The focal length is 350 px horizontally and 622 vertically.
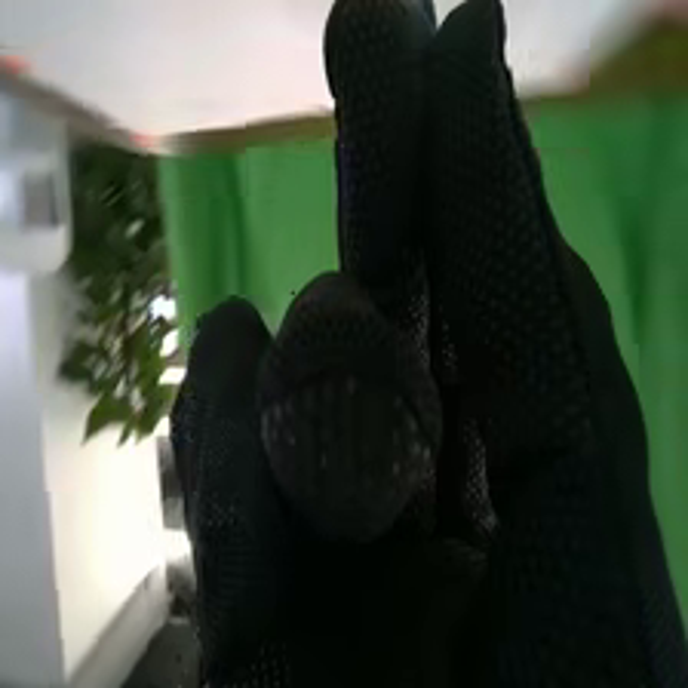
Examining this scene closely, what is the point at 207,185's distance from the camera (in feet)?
3.979

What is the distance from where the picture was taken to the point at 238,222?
48.82 inches

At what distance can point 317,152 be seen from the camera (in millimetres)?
1088

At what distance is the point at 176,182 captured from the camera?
119.7 centimetres

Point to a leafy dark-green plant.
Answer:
(121, 284)

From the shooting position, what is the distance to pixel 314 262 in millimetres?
1124

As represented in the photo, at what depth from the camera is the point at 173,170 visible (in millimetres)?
1192

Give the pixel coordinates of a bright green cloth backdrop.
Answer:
(621,247)

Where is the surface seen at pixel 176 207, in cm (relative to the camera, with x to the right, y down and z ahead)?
(-59.7, -26.4, 120.6)

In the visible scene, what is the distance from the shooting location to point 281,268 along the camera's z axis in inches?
46.29

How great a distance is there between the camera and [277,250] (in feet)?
3.856
